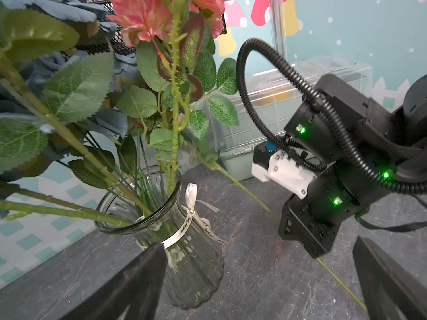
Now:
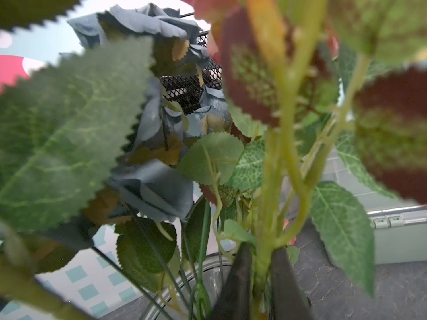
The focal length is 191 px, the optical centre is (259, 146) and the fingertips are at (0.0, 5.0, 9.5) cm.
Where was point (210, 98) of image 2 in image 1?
[120, 63]
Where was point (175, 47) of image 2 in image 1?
[89, 26]
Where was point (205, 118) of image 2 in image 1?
[118, 79]
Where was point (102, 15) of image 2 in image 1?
[30, 5]
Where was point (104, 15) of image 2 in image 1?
[31, 5]
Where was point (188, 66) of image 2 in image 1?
[99, 37]
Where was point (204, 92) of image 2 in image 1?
[115, 58]
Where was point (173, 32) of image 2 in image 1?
[88, 18]
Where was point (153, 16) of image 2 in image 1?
[67, 3]
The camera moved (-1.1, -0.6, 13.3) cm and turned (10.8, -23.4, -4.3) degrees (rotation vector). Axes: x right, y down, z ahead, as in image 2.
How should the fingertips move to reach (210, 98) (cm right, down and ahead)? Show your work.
Match in image 1: (120, 63)
Lens distortion: small, but non-square pixels can throw off triangulation
Depth by eye: about 22.0 cm
Right of the camera: about -5.6 cm
Down from the camera: about -5.1 cm
From the fingertips = (right, down, depth) - fingertips = (-5.6, -5.1, 22.0) - (0.0, 5.0, 9.5) = (-5.6, -10.1, 12.5) cm
Between the fingers? no
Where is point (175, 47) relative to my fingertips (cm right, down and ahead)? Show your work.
Match in image 1: (89, 26)
Lens distortion: small, but non-square pixels can throw off triangulation
Depth by eye: about 14.5 cm
Right of the camera: about -6.4 cm
Down from the camera: about -7.0 cm
From the fingertips = (right, down, depth) - fingertips = (-6.4, -7.0, 14.5) - (0.0, 5.0, 9.5) = (-6.4, -12.0, 5.0) cm
Between the fingers? no
